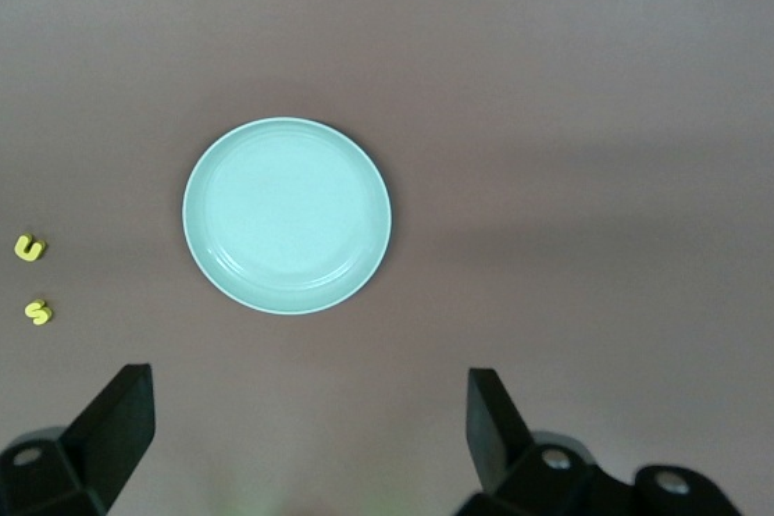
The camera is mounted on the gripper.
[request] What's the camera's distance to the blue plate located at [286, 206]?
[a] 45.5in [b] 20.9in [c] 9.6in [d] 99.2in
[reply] [b] 20.9in
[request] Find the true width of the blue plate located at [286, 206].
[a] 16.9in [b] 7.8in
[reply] [b] 7.8in
